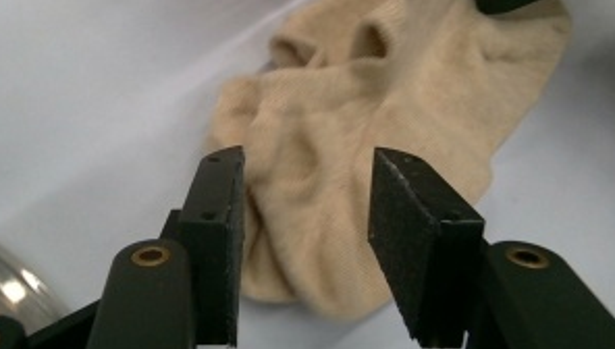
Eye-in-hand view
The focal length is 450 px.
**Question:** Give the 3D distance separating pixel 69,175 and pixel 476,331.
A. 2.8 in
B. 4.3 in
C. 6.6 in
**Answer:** B.

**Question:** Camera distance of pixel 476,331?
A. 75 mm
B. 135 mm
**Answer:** A.

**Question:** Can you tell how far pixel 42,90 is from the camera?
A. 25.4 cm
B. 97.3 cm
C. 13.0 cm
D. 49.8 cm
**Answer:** C.

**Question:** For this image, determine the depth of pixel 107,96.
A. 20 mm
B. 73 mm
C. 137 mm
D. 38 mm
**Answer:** C.

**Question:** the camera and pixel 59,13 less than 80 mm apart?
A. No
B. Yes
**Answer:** A.

